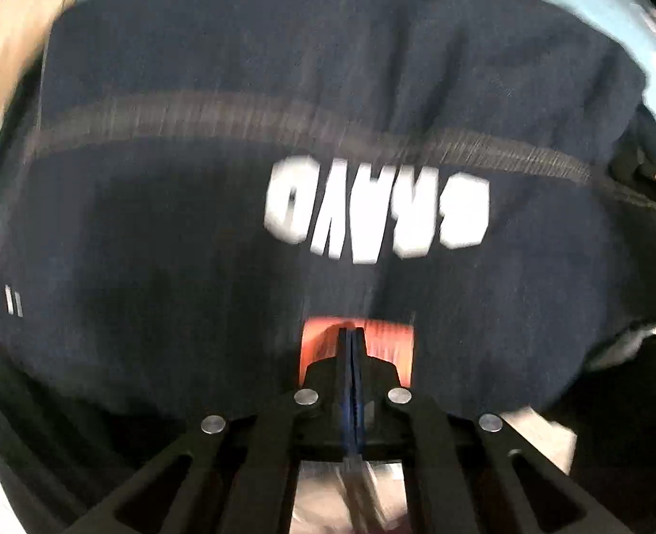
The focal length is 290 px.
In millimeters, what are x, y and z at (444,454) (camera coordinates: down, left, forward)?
(44, -27, 55)

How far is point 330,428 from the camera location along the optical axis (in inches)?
2.92

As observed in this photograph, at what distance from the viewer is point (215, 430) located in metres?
0.07

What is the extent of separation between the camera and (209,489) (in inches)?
2.02

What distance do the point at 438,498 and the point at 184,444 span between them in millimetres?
66

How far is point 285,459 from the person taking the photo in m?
0.06

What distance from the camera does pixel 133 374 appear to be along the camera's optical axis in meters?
0.11

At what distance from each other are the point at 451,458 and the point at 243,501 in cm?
4.8

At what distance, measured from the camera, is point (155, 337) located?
0.11m

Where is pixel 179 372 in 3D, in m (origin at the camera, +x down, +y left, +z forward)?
(0.048, 0.069, 0.116)

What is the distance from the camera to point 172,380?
0.380ft

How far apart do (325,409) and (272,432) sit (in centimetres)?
1.8

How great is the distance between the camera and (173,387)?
0.12 m

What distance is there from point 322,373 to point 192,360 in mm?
62

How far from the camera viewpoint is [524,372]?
12.7cm

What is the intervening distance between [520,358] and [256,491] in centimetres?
14.2

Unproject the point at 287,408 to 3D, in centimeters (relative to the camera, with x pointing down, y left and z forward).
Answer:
(4.2, 1.3, 8.0)

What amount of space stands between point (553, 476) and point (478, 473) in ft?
0.07
